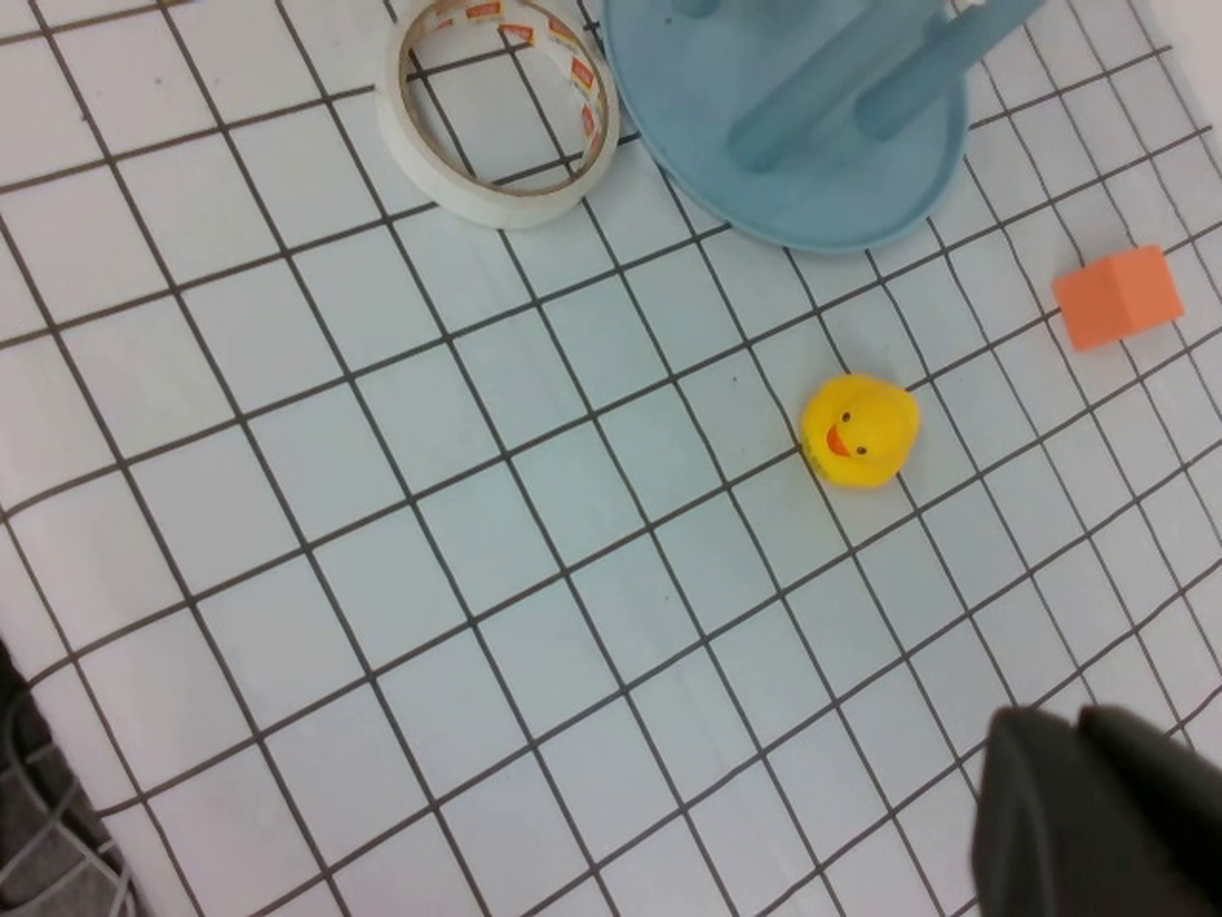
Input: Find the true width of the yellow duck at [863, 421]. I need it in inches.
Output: Around 1.7in across.
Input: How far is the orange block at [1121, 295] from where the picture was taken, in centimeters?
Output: About 53.0cm.
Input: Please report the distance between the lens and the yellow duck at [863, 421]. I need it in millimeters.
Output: It's roughly 449mm from the lens.
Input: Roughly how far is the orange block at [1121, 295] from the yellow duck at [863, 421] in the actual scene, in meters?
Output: 0.169m or so.
